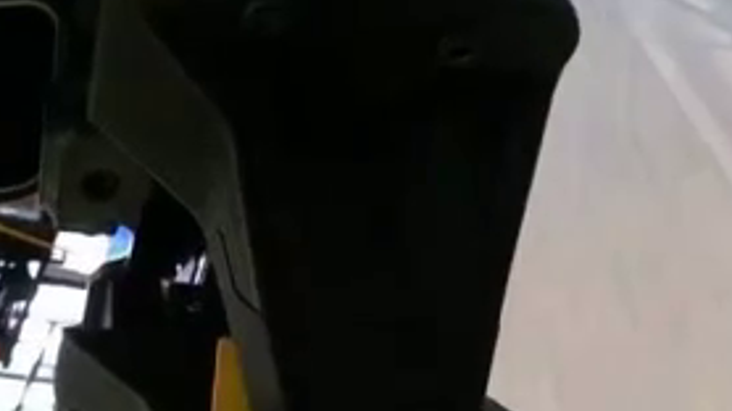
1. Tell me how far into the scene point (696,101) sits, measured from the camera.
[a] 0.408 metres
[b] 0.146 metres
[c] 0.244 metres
[a]
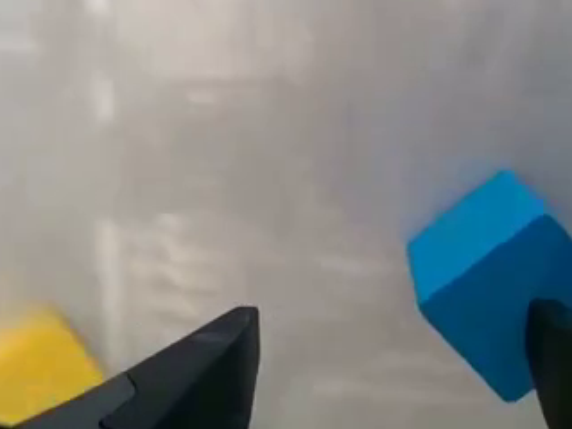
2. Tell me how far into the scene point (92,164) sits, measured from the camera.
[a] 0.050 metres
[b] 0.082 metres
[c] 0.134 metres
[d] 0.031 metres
[c]
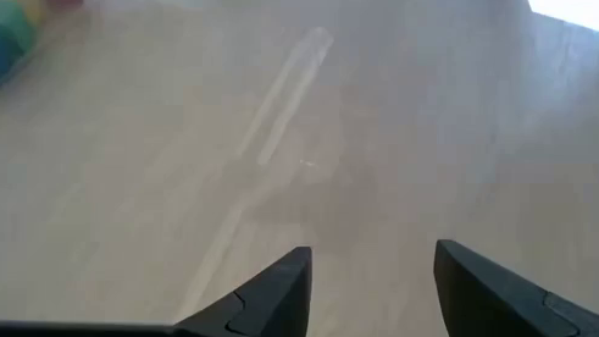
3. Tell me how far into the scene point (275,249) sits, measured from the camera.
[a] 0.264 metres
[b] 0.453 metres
[a]
